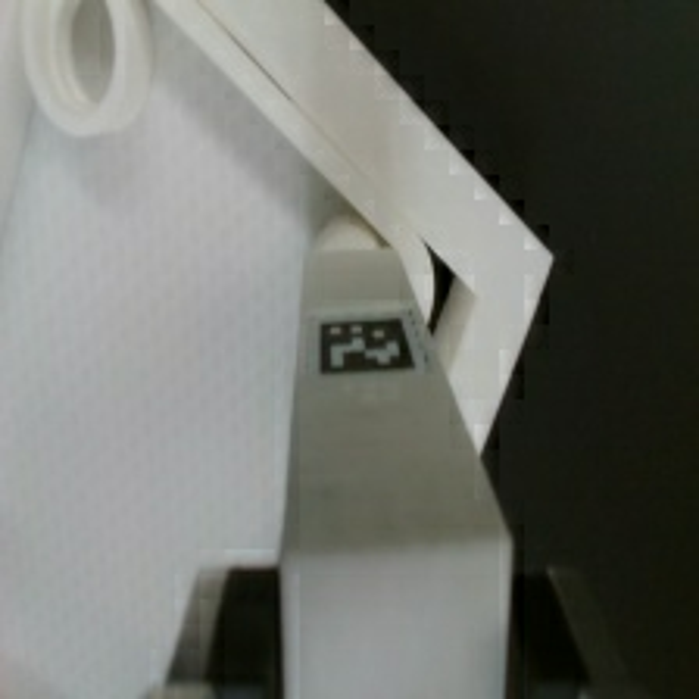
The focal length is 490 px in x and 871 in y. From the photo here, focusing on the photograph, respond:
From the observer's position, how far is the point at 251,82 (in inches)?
6.28

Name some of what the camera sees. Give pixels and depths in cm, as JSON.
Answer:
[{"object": "tabletop", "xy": [157, 376], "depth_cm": 19.9}]

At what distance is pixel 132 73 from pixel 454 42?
11.4 centimetres

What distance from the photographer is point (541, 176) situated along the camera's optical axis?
0.642ft

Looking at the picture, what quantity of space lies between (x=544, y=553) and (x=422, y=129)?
0.125 meters

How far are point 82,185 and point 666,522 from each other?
25.6 cm

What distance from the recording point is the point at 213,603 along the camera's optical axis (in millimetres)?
78

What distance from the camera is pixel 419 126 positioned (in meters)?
0.165

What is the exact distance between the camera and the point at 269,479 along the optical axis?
0.680 ft

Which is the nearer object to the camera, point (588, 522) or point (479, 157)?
point (479, 157)

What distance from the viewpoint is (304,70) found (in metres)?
0.160

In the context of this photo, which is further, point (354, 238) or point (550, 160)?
point (550, 160)

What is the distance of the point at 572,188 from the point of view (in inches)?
7.76

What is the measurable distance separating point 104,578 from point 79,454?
3.3 centimetres

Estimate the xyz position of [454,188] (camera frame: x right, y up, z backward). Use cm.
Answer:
(3.4, 3.0, -16.8)

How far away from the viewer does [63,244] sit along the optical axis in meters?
0.190

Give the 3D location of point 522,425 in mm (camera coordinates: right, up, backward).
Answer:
(72, -20, -211)

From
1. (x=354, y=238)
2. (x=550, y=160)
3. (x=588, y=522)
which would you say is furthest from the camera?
(x=588, y=522)
